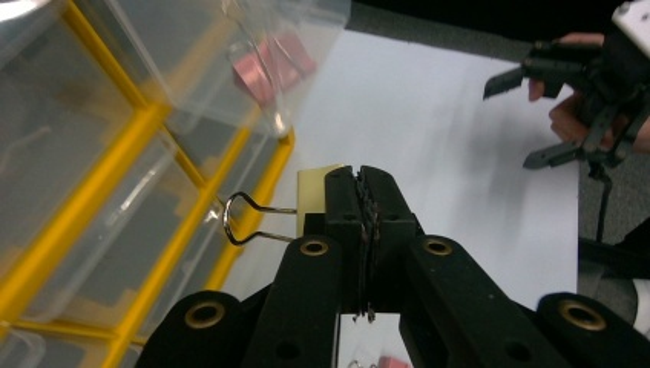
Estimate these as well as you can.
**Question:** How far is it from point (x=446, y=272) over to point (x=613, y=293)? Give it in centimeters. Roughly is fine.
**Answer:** 51 cm.

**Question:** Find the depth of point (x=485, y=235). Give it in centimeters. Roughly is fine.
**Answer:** 37 cm.

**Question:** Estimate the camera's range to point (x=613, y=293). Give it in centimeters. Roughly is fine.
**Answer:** 42 cm.

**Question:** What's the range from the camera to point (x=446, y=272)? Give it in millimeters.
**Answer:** 66 mm.

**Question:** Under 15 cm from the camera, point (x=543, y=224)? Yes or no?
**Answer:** No.

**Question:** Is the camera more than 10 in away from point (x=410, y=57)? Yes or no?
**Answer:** Yes.

